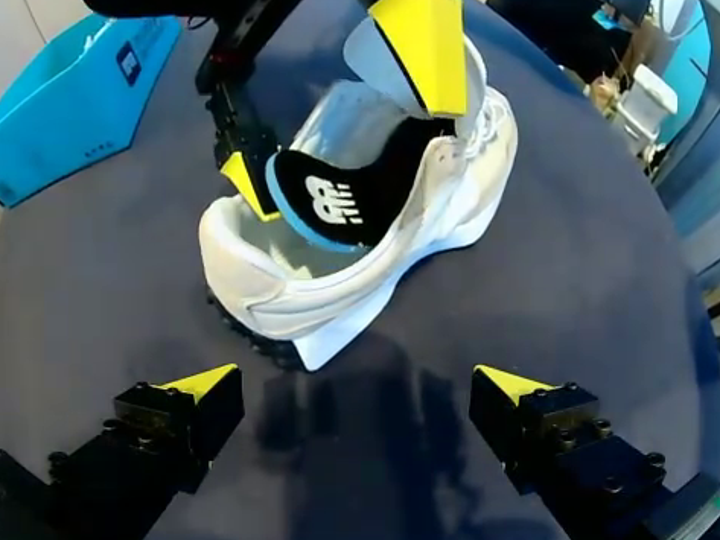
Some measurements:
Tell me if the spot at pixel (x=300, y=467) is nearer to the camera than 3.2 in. No.
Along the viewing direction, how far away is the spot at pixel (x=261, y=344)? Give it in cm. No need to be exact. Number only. 22
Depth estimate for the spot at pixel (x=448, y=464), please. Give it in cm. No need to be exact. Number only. 18
